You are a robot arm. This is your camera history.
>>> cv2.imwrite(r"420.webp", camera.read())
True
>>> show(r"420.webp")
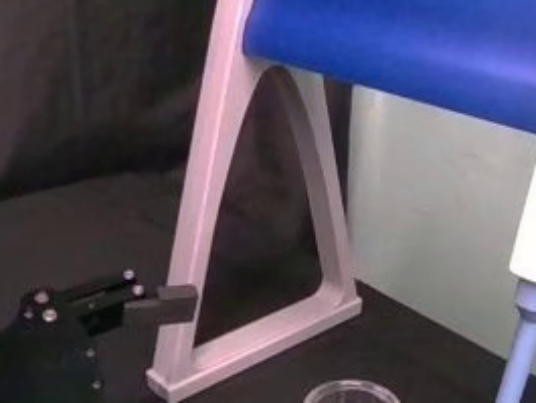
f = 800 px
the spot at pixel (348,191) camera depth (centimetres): 108.5
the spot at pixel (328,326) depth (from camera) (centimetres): 58.4
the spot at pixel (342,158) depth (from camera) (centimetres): 105.2
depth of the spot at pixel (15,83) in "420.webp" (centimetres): 73.4
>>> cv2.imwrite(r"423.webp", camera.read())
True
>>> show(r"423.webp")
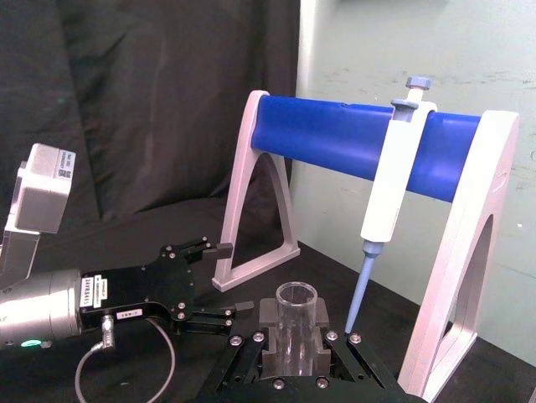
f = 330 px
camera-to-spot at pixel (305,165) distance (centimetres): 100.4
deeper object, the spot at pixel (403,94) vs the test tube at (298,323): spot at pixel (403,94)
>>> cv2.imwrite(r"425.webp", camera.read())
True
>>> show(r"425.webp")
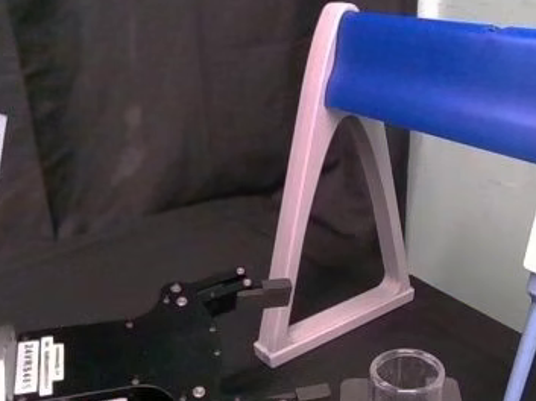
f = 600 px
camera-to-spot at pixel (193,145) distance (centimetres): 79.7
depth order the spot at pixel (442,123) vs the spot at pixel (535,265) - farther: spot at pixel (442,123)
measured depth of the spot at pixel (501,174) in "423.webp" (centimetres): 25.5
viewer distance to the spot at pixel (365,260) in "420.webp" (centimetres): 109.9
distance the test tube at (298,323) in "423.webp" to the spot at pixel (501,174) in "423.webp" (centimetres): 21.6
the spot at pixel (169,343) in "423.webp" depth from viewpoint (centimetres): 33.3
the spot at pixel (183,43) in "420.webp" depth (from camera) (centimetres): 81.6
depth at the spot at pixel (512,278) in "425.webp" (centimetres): 89.7
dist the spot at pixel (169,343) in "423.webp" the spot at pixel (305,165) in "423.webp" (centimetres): 74.8
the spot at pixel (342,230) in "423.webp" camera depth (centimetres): 96.6
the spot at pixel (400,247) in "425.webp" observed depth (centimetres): 56.0
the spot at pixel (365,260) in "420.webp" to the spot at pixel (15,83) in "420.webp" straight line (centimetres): 55.0
